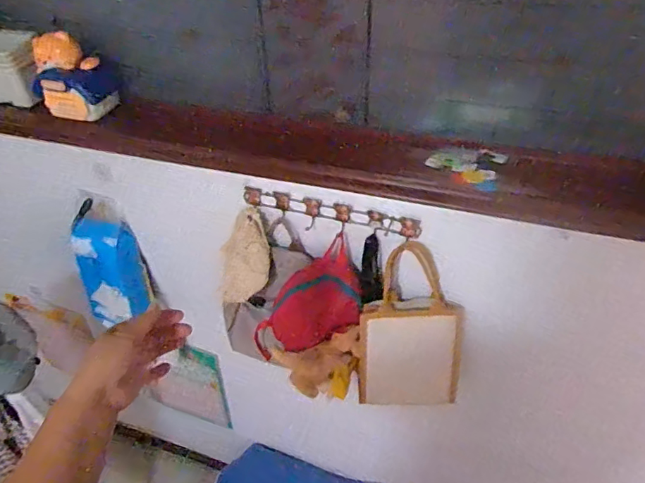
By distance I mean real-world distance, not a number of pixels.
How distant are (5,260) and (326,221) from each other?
3.075ft

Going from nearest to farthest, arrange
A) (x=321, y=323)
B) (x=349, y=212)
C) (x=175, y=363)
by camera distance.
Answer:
(x=349, y=212) → (x=321, y=323) → (x=175, y=363)

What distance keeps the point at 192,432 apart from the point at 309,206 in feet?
3.971

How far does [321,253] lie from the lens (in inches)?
49.68

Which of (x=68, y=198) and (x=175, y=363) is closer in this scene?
(x=68, y=198)

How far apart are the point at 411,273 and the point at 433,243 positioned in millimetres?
93

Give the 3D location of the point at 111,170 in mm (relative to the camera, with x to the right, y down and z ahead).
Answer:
(-574, -195, 1375)

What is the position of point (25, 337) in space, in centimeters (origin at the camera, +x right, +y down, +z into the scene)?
(-74.7, 24.2, 125.4)

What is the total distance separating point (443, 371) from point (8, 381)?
110.9 cm

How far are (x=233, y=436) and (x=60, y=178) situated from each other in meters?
1.235

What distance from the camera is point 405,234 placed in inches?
46.80

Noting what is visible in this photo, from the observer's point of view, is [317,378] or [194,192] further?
[194,192]

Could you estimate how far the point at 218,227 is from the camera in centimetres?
171.3

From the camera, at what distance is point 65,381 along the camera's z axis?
1.626m

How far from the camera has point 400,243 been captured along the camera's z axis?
1.199 metres

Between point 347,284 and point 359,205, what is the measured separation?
0.683ft

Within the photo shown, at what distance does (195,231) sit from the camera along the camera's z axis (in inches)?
65.78

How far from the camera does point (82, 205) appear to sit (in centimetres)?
141.3

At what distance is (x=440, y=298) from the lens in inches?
50.51

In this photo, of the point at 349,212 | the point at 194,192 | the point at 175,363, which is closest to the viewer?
the point at 349,212

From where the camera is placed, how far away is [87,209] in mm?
1422

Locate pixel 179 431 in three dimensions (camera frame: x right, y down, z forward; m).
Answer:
(-0.553, 0.736, 1.970)

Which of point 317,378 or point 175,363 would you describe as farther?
point 175,363
